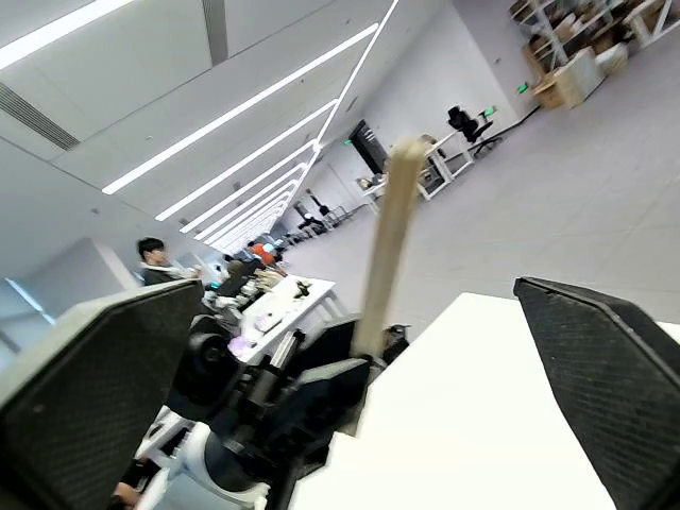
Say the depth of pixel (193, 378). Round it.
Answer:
19cm
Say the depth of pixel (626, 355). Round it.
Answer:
6cm
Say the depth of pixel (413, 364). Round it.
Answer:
74cm
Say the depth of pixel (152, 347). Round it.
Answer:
7cm
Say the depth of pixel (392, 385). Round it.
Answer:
73cm
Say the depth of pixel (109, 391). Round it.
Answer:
6cm
